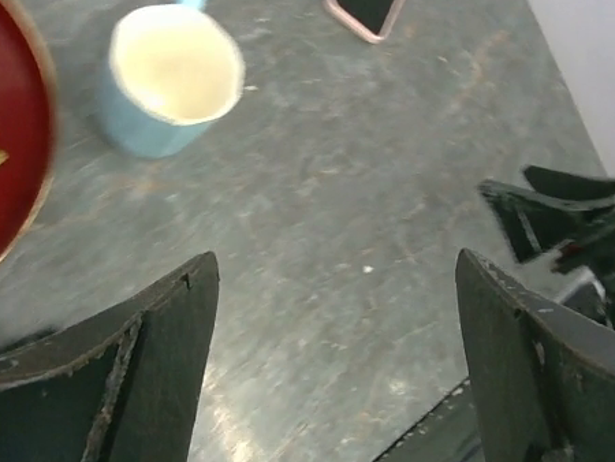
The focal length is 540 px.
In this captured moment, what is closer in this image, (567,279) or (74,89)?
(74,89)

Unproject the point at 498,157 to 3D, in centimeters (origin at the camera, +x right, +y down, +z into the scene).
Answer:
(23.6, -9.1, 64.5)

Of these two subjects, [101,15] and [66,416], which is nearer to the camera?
[66,416]

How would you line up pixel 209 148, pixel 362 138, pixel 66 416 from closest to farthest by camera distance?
1. pixel 66 416
2. pixel 209 148
3. pixel 362 138

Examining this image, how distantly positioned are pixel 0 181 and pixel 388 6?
0.43 meters

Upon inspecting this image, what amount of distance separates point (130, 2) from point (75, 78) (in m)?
0.09

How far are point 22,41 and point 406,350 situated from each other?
0.42 meters

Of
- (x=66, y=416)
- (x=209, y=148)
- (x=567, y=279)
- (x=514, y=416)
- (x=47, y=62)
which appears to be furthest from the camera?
(x=567, y=279)

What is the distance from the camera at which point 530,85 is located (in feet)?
2.33

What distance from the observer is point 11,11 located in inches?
15.15

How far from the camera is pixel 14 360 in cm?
8.1

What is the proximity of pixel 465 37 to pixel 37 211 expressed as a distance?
530mm

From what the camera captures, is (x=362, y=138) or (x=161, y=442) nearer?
(x=161, y=442)

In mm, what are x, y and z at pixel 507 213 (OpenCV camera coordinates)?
(168, -14, 439)

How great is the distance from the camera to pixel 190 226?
17.44 inches

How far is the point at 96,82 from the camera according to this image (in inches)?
16.73

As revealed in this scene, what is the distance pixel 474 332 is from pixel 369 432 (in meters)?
0.40

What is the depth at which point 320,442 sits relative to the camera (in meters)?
0.46

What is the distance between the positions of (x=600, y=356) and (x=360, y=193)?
46.0cm

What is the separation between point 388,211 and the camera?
0.55 meters

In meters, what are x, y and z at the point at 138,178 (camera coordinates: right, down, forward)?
(-0.132, -0.042, 0.429)

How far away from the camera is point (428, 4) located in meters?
0.64

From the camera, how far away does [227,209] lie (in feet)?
1.51
